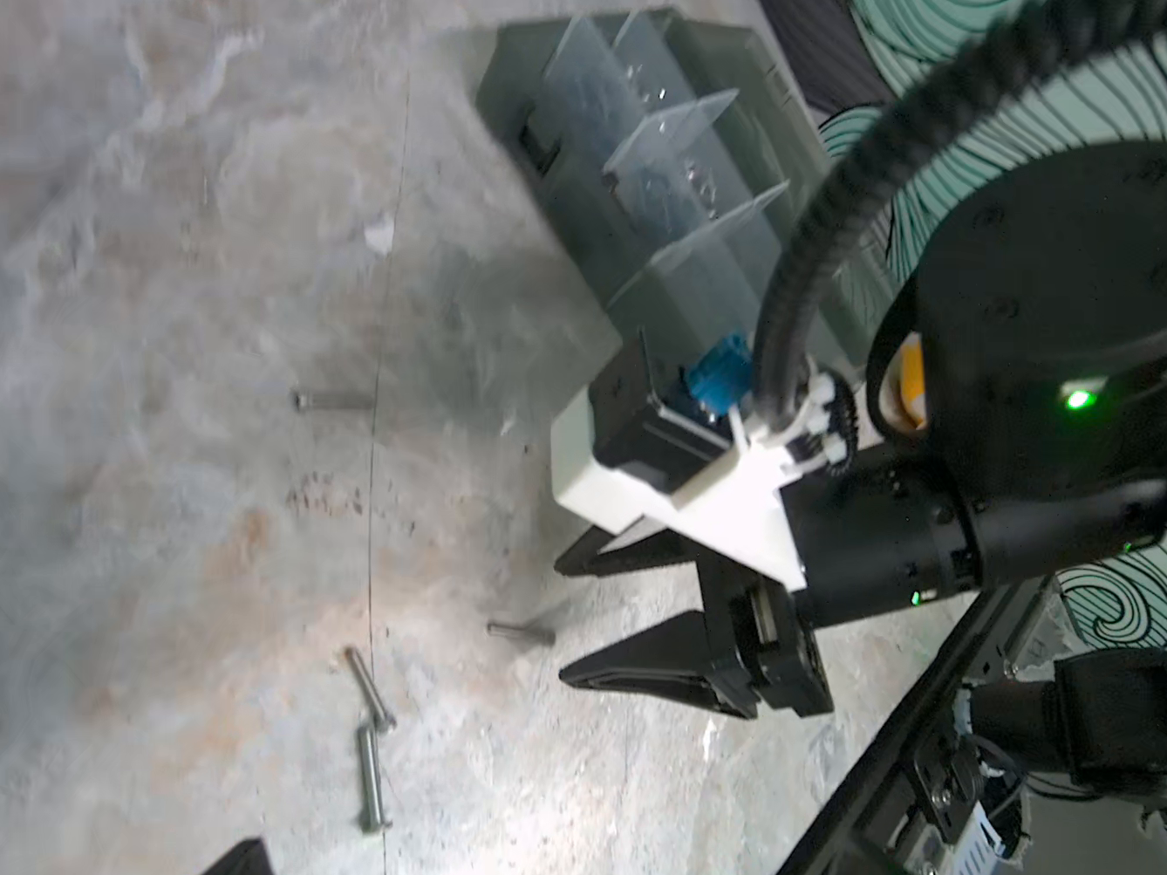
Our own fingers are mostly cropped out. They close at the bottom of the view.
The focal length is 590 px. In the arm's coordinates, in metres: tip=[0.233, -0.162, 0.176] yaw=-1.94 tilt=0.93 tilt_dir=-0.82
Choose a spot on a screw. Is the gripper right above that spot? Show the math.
Screw: pixel (378, 823)
Spot straight below the gripper: (338, 788)
Gap right in the picture: about 0.015 m
Gap up in the picture: about -0.012 m
Picture right, in the arm's axes = (cos(yaw), sin(yaw)) = (cos(-1.94), sin(-1.94)) = (-0.361, -0.933)
Picture up, in the arm's axes = (-sin(yaw), cos(yaw)) = (0.933, -0.361)
Move = gap right * picture right + gap up * picture up = 0.015 * (-0.361, -0.933) + (-0.012) * (0.933, -0.361) = (-0.017, -0.010) m
New position = tip + move = (0.233, -0.162) + (-0.017, -0.010) = (0.216, -0.172) m
Length of the move = sqrt((-0.017)^2 + (-0.010)^2) = 0.01972 m
Lined up (within 0.02 m)? 0.01972 < 0.02, so yes
